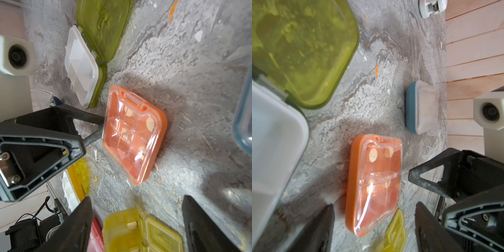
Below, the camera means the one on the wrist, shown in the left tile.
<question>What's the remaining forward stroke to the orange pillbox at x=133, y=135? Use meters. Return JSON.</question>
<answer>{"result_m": 0.050}</answer>
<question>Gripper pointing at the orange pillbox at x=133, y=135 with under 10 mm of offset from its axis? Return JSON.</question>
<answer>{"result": false}</answer>
